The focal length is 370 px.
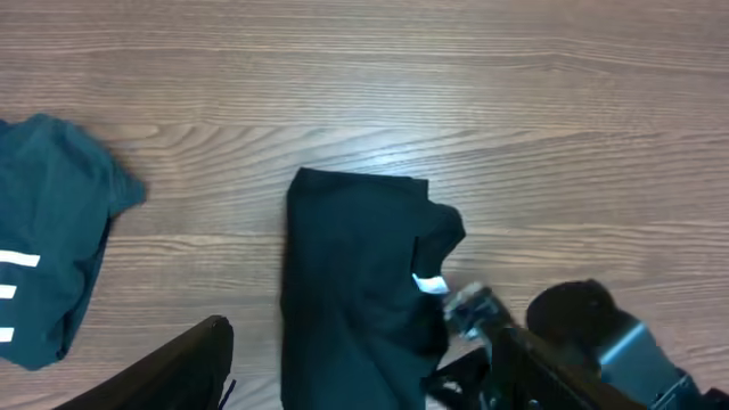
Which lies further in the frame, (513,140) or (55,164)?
(513,140)

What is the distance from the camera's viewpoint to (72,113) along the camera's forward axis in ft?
1.317

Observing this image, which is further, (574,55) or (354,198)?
(574,55)

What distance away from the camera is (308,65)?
0.438 m

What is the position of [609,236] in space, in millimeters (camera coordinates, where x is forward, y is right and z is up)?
(475, 316, -39)

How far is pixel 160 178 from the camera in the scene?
409 mm

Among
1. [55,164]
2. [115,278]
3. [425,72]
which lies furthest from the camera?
[425,72]

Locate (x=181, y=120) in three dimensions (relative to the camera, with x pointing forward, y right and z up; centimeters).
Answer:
(41.5, -20.8, 9.7)

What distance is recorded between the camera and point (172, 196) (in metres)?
0.409

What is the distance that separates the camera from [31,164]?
359 mm

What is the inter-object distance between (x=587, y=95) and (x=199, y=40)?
1.602 feet

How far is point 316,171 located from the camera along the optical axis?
1.412 ft

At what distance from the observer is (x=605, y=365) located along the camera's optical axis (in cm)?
20.4

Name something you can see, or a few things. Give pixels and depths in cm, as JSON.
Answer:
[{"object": "small white tag", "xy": [429, 284], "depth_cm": 41.3}]

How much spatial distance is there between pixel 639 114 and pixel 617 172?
0.087 meters

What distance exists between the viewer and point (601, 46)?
49.0 centimetres

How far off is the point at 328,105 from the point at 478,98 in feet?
0.617

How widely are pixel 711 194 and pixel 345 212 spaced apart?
50.1 centimetres
